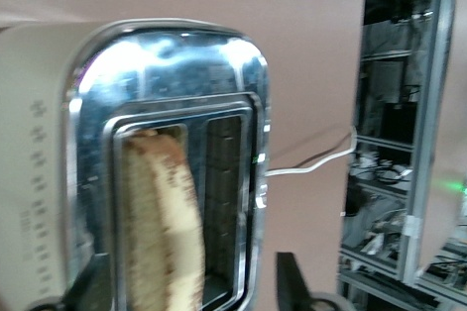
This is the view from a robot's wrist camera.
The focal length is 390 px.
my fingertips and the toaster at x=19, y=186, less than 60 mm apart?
nope
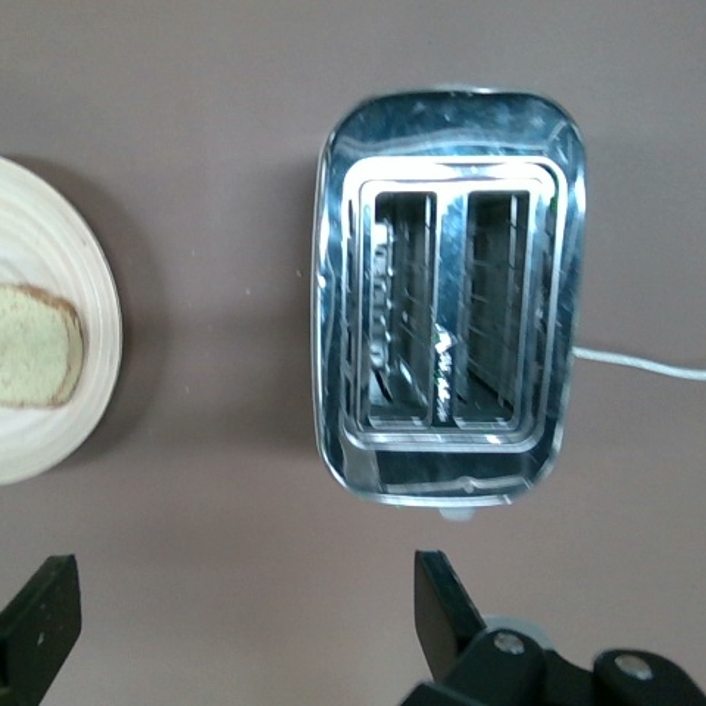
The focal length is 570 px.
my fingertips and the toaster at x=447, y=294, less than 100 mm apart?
nope
